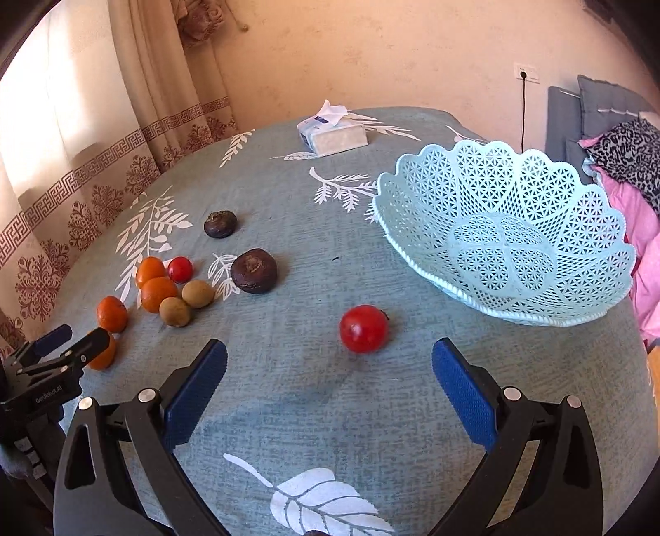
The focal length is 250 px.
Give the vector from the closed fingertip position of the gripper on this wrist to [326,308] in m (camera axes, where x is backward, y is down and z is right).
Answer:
(-0.049, -0.010, -0.002)

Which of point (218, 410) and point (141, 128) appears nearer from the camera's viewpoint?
point (218, 410)

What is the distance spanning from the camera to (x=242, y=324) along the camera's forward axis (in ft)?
0.594

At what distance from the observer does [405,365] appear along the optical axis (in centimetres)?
13.5

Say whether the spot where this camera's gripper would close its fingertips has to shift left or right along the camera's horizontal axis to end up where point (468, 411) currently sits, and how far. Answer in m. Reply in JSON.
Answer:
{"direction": "right", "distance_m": 0.048}

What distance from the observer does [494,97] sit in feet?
2.733

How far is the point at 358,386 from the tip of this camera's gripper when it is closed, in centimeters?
3.2

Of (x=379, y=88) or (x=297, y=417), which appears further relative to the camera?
(x=379, y=88)

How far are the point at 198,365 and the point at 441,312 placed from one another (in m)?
0.145

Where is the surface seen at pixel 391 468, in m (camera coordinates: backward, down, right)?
(-0.092, 0.095, 0.031)

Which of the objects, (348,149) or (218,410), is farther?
(348,149)

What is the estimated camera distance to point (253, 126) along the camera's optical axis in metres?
1.073

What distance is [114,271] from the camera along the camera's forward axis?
0.951 ft

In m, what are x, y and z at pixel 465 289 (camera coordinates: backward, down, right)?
(-0.156, 0.013, 0.096)

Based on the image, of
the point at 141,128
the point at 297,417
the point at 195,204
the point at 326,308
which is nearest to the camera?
the point at 297,417

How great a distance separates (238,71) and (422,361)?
1.327m

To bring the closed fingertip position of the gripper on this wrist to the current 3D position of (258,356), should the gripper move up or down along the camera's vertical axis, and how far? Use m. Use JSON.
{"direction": "down", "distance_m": 0.020}

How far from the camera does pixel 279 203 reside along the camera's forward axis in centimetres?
30.3

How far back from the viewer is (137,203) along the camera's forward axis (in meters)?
0.459

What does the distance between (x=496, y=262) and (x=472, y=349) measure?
3.11 inches

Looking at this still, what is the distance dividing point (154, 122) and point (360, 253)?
2.531 feet

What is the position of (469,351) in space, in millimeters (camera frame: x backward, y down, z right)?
(-129, 48, 85)

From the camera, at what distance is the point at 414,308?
162 mm

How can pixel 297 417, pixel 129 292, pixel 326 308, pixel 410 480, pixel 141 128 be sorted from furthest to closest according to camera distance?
1. pixel 141 128
2. pixel 129 292
3. pixel 326 308
4. pixel 297 417
5. pixel 410 480

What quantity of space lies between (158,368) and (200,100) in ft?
3.989

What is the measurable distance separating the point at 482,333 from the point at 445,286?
6.5 centimetres

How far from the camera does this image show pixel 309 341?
160mm
